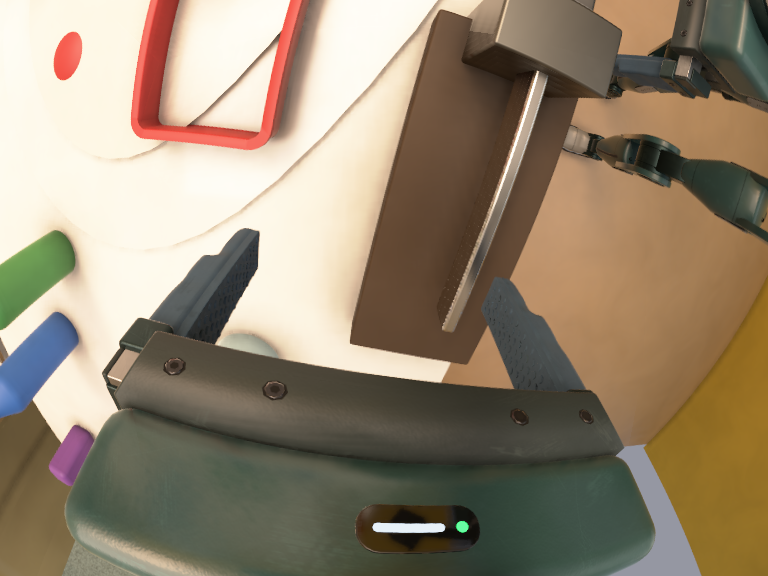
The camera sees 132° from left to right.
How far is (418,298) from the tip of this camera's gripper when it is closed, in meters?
0.09

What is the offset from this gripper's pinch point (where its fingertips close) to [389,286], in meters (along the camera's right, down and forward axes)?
(0.007, 0.007, 0.077)

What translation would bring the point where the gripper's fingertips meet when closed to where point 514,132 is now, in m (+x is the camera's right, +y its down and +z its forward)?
(0.064, -0.065, -0.017)

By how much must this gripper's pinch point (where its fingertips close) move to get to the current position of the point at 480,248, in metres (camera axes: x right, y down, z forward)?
(0.052, -0.012, 0.011)

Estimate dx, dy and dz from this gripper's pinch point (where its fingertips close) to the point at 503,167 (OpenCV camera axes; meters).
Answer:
(0.059, -0.049, -0.009)

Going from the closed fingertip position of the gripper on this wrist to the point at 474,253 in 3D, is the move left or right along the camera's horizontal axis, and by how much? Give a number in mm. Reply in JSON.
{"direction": "right", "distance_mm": 49}

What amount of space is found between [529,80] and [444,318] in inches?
5.30

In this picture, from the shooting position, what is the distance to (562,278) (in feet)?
4.09

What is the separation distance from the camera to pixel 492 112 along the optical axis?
0.17 metres

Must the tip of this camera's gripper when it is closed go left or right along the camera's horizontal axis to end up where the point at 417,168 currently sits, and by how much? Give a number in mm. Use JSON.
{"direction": "right", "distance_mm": 23}

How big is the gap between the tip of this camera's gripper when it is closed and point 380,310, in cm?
9.0

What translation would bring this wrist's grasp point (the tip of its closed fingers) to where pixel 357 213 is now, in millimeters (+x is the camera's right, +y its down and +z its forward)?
(-16, -46, 81)

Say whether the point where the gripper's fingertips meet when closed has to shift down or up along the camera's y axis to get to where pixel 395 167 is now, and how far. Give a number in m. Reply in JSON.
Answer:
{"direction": "up", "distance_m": 0.064}

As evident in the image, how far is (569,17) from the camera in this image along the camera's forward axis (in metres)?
0.09

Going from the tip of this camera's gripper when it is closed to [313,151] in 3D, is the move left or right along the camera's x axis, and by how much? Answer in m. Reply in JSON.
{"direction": "left", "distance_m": 0.045}

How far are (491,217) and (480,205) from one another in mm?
15

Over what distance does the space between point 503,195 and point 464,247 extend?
1.56 inches

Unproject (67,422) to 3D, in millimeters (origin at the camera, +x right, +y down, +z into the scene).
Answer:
(-643, 273, 419)

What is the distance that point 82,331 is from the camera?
0.29m

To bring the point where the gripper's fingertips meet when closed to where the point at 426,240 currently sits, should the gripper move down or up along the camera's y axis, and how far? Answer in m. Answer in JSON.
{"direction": "up", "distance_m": 0.023}
